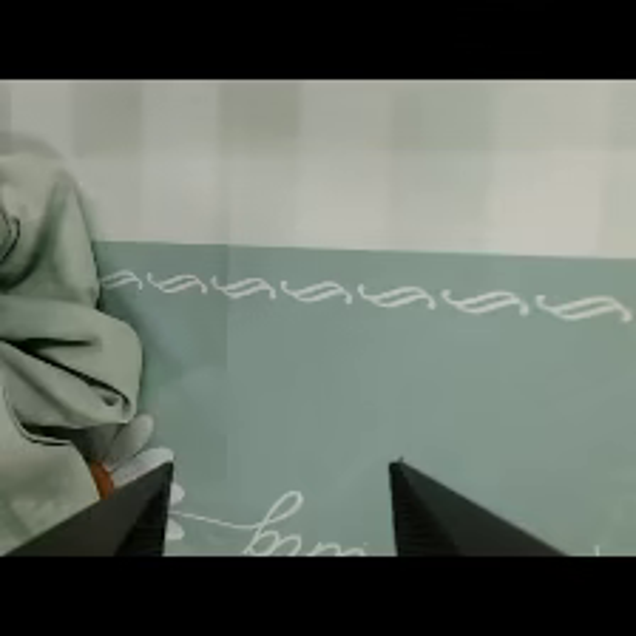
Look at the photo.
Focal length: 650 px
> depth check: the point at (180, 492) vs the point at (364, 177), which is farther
the point at (180, 492)
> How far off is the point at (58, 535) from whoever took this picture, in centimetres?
about 14.0 cm
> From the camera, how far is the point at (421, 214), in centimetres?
about 26.0 cm
